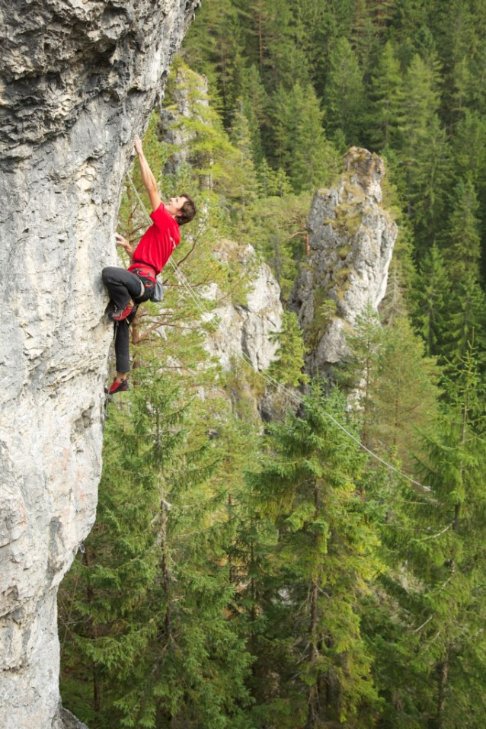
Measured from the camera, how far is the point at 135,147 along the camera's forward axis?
4953 mm

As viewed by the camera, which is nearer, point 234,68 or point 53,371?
point 53,371

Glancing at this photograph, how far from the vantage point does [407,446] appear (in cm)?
1977

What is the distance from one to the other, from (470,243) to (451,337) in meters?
6.69

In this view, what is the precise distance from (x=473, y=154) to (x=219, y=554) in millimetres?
38721

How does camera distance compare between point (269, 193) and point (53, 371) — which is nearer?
point (53, 371)

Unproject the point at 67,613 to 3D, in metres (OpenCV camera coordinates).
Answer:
(-2.65, 3.76, 8.48)

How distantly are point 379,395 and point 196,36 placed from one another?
30179 millimetres

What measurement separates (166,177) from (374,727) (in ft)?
37.9

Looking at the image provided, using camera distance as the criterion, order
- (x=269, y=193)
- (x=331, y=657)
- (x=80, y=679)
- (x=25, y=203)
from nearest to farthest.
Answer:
(x=25, y=203) < (x=331, y=657) < (x=80, y=679) < (x=269, y=193)

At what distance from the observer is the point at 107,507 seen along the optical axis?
8.16 metres

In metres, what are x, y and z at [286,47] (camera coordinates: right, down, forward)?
(3.73, -27.44, 48.72)

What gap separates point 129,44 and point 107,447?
19.8 feet

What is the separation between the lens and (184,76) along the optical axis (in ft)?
83.1

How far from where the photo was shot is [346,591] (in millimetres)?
8336

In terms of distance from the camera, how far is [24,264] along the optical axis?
4121 millimetres

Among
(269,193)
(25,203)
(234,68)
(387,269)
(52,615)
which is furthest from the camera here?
(234,68)

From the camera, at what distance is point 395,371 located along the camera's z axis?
808 inches

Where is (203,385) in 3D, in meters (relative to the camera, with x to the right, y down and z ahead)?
(-0.91, 0.48, 13.05)

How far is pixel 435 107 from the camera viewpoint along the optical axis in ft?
142

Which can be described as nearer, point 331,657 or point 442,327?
point 331,657

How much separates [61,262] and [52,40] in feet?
4.93

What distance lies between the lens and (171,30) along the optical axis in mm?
5070
